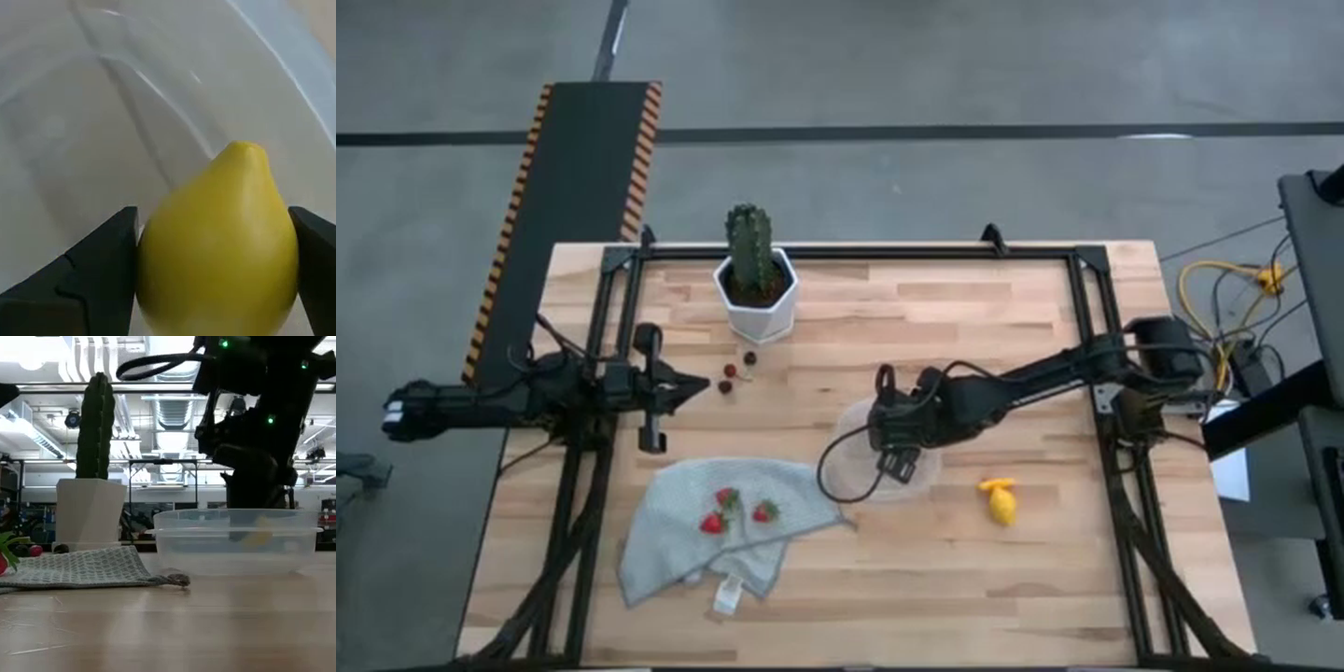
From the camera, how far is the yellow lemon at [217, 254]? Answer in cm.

8.0 cm

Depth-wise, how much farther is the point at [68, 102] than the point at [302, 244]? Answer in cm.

4.4 cm

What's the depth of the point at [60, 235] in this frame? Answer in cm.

13.7 cm

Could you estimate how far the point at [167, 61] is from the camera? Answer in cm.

13.7 cm

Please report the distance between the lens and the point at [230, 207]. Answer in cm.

8.2 cm

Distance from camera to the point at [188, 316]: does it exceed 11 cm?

no

